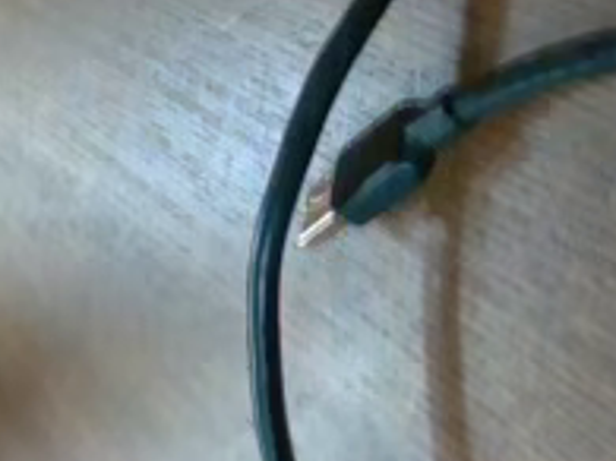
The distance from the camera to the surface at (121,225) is 0.26 m.
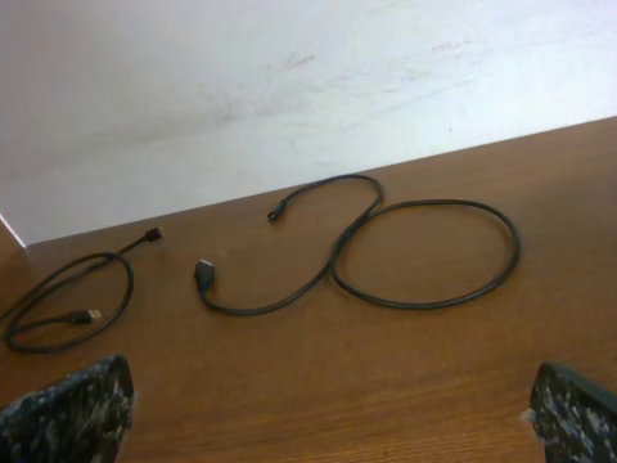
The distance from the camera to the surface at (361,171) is 0.61 m.
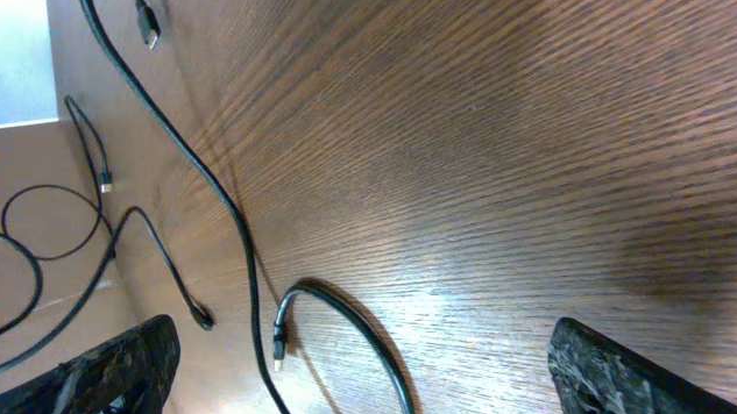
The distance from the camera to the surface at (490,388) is 0.14 m.
